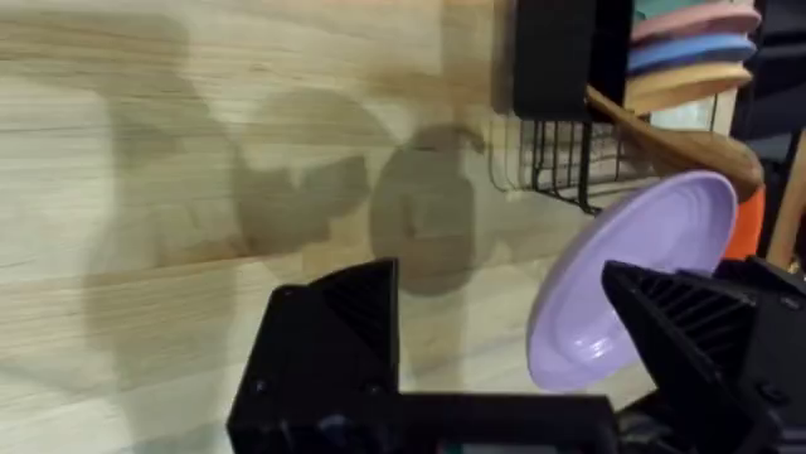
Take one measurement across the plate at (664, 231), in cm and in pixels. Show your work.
Real span: about 16.8 cm
Opposite edges: (535, 381), (713, 173)
Apparent span = sqrt((713 - 535)^2 + (381 - 173)^2) = 274 px
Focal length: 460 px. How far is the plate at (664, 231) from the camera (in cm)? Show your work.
Distance from the camera = focal length * real span / apparent span = 460 * 16.8 / 274 = 28.2 cm
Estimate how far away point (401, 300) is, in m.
0.483
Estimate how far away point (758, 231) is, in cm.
77.6
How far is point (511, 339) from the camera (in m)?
0.610
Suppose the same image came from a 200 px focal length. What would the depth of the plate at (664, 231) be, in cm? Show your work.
Distance from the camera = focal length * real span / apparent span = 200 * 16.8 / 274 = 12.3 cm
